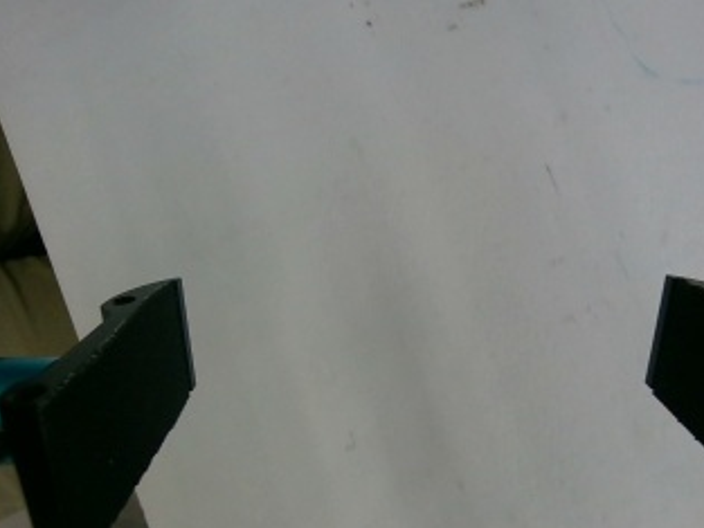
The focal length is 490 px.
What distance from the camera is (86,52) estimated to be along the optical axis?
0.246 meters

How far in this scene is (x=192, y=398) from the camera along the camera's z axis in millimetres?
230

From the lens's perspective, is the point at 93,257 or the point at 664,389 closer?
the point at 664,389

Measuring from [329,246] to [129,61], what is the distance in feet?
0.448

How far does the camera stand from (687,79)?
0.235 meters

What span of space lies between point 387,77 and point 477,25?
0.052 metres

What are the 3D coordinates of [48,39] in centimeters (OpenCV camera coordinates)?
(-15.2, -11.3, 24.8)

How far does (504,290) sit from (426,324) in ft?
0.133

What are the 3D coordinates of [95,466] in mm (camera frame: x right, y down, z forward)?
(-36, 28, 69)

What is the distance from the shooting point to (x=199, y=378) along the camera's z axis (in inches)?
9.07

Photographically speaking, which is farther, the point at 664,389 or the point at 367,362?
the point at 367,362

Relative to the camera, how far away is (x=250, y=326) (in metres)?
0.232

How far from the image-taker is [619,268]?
228mm

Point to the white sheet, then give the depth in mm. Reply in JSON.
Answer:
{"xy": [394, 165], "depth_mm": 236}

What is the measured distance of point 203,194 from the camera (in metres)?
0.238

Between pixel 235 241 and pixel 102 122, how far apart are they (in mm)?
90

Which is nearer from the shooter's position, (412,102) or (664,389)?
(664,389)

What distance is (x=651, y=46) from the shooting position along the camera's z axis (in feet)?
0.776
